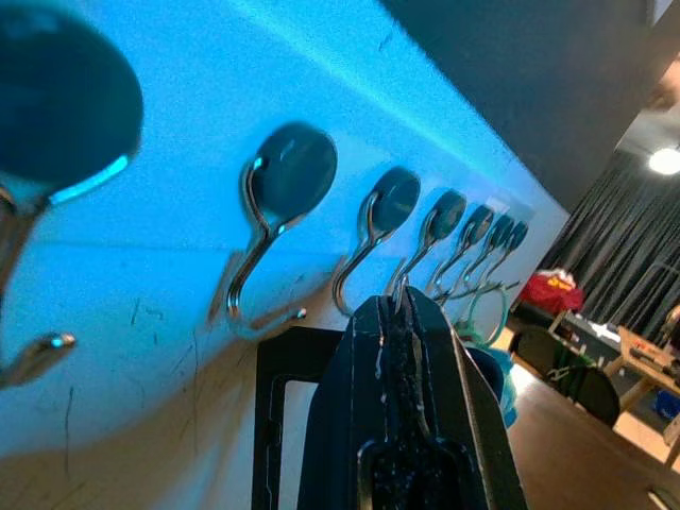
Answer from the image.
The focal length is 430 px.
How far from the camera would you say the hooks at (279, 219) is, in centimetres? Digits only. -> 8.7
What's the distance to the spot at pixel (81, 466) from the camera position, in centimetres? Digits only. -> 8.7
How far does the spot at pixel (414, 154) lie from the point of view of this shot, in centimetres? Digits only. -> 12.0
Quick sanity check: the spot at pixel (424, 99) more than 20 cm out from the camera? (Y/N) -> N
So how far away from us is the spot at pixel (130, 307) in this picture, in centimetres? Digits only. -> 7.6
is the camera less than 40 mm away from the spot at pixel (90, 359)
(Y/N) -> N
